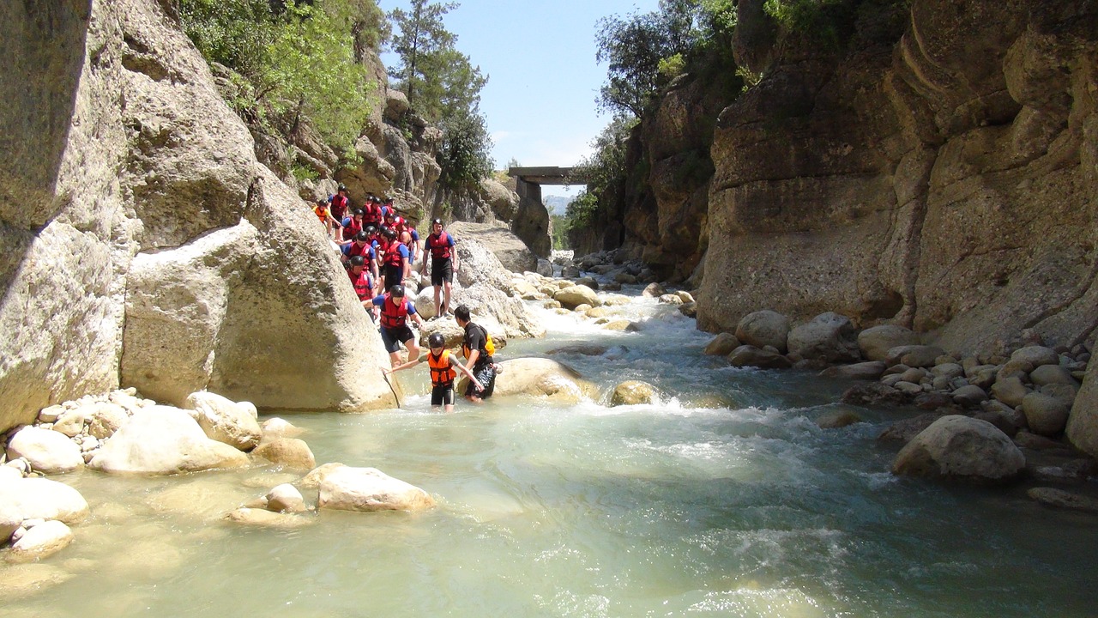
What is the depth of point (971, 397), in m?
7.734
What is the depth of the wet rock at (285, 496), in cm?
418.9
